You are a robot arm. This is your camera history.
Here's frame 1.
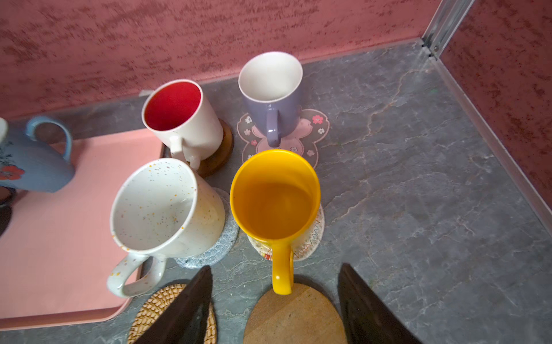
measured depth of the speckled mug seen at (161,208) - 25.1cm
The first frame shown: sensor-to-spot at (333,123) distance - 31.9cm
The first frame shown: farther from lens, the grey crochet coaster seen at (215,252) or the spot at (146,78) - the spot at (146,78)
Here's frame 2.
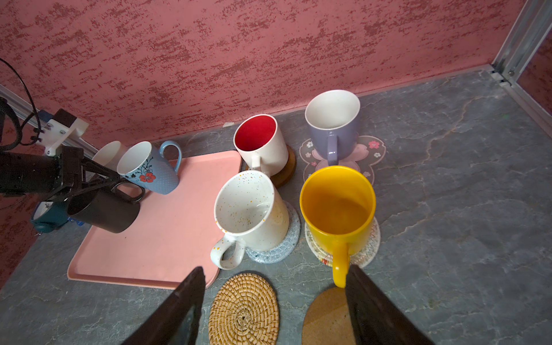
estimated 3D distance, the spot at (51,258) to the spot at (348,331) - 68.1cm
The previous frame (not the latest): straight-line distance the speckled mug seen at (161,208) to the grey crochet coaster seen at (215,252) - 8.8cm
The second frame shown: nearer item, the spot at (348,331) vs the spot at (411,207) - the spot at (348,331)
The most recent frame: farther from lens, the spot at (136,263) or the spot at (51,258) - the spot at (51,258)
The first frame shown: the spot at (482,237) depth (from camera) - 22.5cm
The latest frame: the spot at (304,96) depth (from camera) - 48.6cm
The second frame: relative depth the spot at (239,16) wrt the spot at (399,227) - 8.7cm
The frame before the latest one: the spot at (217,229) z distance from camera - 23.3cm
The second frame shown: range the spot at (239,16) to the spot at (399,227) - 42.6cm
